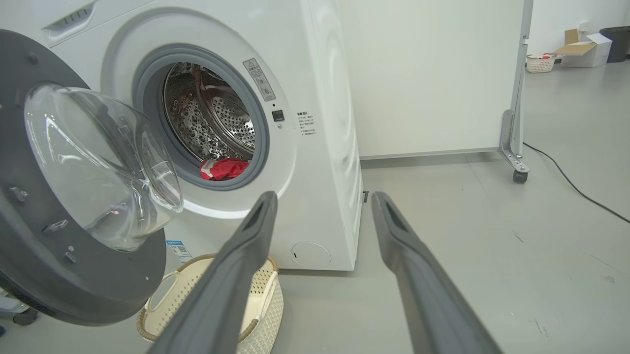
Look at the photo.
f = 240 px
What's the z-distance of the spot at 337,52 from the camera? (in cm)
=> 57.3 cm or so.
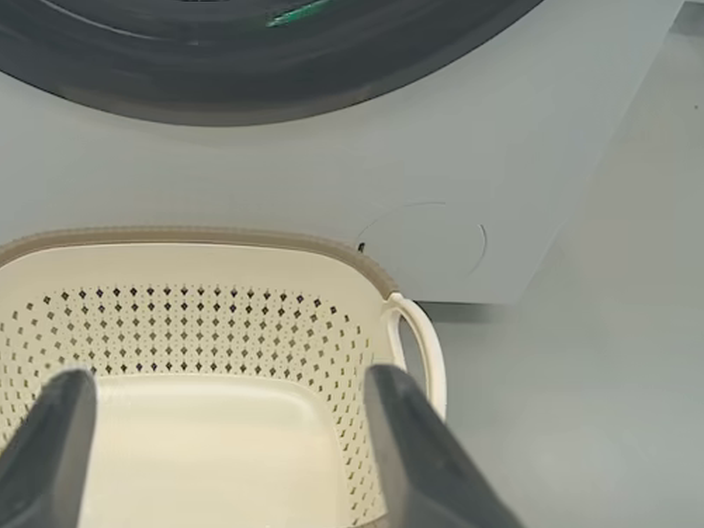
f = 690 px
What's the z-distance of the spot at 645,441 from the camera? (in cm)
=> 57.8 cm or so.
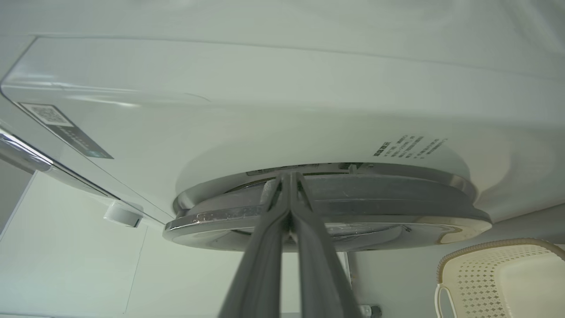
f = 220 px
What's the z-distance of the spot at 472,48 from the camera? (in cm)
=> 17.3 cm or so.
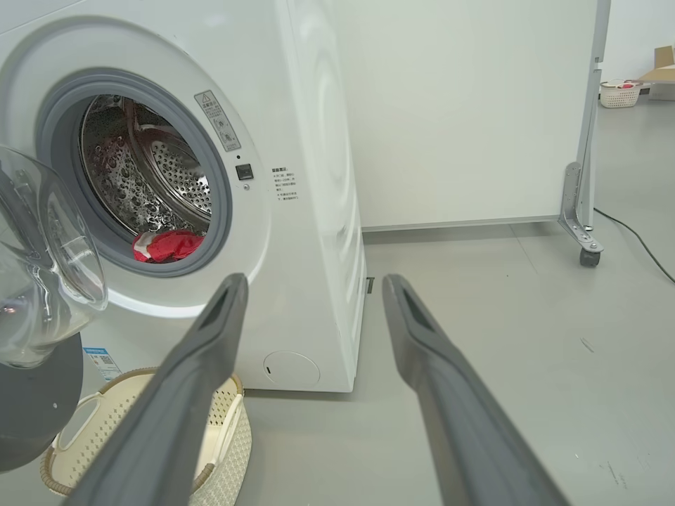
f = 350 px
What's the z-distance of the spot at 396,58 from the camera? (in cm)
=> 83.1 cm or so.
